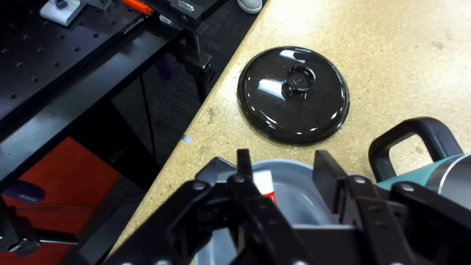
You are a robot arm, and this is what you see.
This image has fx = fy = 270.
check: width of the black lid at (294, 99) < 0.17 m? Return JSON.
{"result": true}
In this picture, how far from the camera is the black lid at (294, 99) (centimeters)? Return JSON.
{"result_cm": 28.4}
